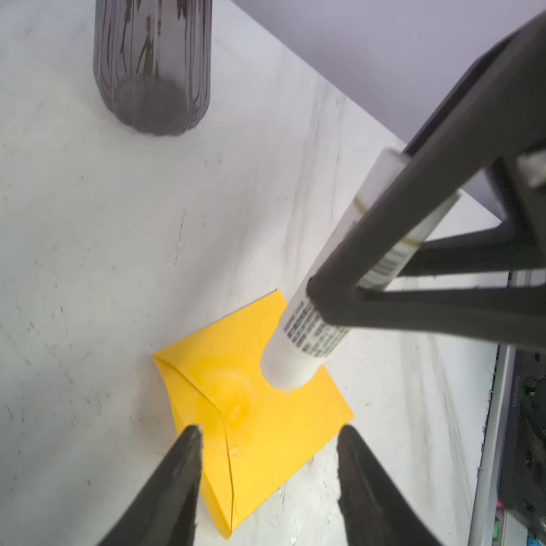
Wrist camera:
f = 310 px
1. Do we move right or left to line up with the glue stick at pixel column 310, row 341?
Right.
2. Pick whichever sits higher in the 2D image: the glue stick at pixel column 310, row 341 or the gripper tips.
The glue stick at pixel column 310, row 341.
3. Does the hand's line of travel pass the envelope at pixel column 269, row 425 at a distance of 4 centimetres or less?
No.
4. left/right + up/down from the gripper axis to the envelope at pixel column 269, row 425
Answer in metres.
Left: 0.003 metres; down: 0.099 metres.
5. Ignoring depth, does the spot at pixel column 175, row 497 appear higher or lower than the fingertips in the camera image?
Lower.
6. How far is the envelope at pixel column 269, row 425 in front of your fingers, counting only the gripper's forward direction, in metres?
About 0.082 metres.
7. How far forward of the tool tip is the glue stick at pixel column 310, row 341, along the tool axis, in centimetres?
About 2.8 centimetres.
